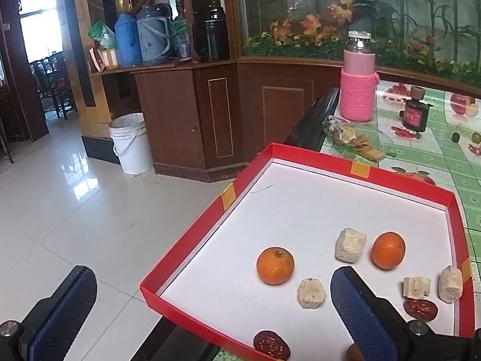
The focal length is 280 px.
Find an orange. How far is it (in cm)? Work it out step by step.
Pixel: (276, 263)
Endpoints: (256, 265), (294, 265)
Apparent span = 294 - 256 = 38 px
True span ≈ 3.0 cm
Depth = focal length × true span / apparent span = 280 × 3.0 / 38 = 22.1 cm
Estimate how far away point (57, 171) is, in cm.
212.5
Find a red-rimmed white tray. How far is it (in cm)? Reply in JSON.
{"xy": [293, 199], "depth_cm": 30.8}
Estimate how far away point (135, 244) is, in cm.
133.0
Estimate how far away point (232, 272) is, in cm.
23.2
